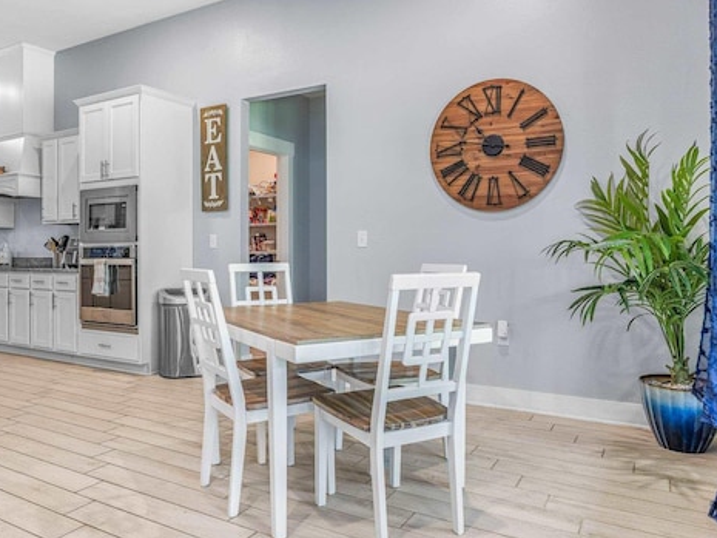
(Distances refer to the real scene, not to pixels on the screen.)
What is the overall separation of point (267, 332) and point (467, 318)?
2.34ft

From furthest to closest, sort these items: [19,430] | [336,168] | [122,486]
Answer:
[336,168], [19,430], [122,486]

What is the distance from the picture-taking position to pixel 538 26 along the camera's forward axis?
3.55m

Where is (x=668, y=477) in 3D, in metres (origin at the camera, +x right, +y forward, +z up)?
(1.39, 2.63, -0.94)

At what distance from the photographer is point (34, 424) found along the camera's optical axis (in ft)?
10.5

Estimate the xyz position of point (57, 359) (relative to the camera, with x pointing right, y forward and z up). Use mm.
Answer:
(-2877, 5155, -868)

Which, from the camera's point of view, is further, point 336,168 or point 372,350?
point 336,168

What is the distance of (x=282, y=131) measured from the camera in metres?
6.03

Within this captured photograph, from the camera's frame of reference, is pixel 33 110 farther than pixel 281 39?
Yes

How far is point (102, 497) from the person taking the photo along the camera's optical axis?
7.46 ft

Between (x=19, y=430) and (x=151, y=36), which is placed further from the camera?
(x=151, y=36)

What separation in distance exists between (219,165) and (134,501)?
3.19 metres

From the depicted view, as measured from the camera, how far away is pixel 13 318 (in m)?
5.34

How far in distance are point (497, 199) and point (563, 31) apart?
3.60 feet

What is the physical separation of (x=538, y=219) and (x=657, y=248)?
0.81 meters

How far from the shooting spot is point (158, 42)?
5133mm

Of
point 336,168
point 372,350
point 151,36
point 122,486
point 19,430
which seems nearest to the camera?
point 372,350

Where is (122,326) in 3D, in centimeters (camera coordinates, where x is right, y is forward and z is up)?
(-201, 462, -48)

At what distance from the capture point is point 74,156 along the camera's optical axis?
17.0ft

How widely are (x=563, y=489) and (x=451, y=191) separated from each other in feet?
6.63

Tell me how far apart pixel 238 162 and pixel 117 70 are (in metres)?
1.85

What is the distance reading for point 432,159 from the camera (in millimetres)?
3876

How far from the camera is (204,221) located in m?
4.95
